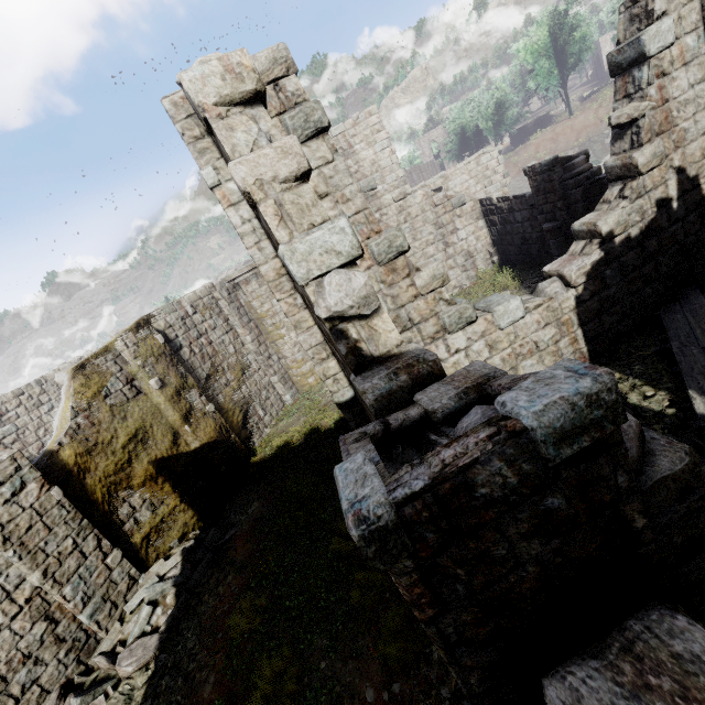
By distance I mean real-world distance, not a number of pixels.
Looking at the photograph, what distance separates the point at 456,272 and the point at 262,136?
14259mm

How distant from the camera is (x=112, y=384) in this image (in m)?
10.0

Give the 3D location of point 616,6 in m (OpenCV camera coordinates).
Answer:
(31.36, -41.19, 41.91)

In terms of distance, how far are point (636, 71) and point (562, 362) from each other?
8.99 m

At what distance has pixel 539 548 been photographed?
1730 millimetres

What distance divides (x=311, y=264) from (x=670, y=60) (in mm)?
8823

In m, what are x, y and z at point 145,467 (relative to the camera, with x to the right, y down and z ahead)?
(-5.91, 3.29, 10.08)

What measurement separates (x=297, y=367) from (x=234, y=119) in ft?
42.6

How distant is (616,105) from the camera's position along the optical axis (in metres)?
7.50

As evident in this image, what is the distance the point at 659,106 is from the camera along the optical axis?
7023mm

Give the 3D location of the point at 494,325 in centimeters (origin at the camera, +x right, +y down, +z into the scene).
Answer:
(294, -56, 732)

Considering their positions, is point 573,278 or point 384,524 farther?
point 573,278

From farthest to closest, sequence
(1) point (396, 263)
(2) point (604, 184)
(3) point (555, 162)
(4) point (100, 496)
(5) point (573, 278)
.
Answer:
(3) point (555, 162) → (2) point (604, 184) → (4) point (100, 496) → (5) point (573, 278) → (1) point (396, 263)

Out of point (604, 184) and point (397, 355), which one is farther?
point (604, 184)

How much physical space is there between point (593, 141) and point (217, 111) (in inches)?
2099

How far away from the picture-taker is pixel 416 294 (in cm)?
685

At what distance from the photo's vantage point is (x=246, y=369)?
1486 centimetres

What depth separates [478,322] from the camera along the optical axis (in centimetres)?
723

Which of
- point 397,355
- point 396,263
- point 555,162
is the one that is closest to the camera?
point 397,355

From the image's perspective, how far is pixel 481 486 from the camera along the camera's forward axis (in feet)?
5.17

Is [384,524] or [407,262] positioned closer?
[384,524]

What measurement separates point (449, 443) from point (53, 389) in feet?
70.2

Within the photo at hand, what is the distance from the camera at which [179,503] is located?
10617 millimetres
